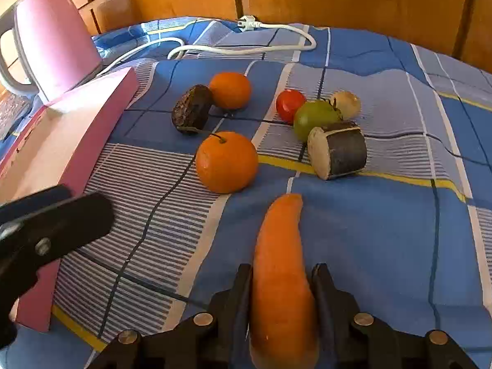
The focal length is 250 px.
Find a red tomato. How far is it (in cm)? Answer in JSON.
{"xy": [290, 103], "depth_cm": 18.6}
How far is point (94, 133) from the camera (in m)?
0.17
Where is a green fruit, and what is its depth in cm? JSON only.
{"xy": [315, 116], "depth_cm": 16.5}
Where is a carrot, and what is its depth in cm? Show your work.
Pixel: (282, 279)
Opposite edges: (250, 304), (314, 298)
Apparent size = sqrt((314 - 250)^2 + (304 - 298)^2) = 64 px
Real size: about 2.5 cm
Distance = focal length * real size / apparent size = 250 * 2.5 / 64 = 9.8 cm
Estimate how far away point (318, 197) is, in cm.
15.3
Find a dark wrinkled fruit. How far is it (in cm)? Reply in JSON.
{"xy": [192, 110], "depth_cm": 18.0}
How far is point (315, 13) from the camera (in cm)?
32.8
